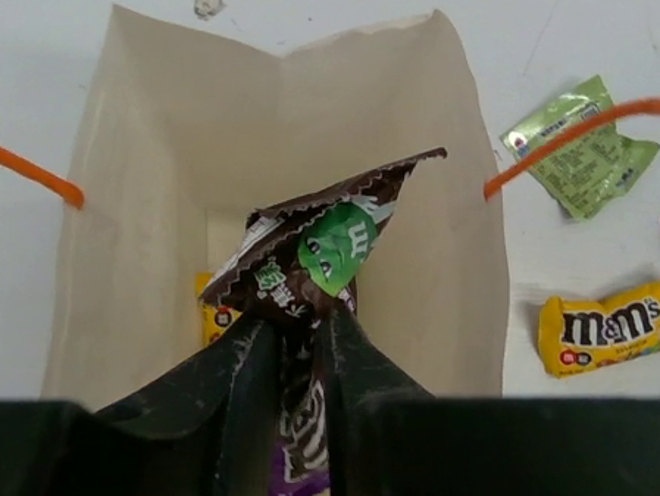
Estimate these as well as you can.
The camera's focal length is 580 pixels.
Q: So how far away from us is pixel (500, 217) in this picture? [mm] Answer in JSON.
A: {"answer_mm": 188}
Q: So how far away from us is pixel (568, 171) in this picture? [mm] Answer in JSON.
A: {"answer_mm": 451}
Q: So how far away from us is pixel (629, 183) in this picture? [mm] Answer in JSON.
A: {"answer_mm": 446}
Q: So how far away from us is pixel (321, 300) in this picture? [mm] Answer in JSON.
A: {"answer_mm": 127}
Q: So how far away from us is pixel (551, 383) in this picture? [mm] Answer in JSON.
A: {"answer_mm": 439}
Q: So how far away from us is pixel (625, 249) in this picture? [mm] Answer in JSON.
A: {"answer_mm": 460}
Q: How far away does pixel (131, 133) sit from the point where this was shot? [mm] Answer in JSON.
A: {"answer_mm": 209}
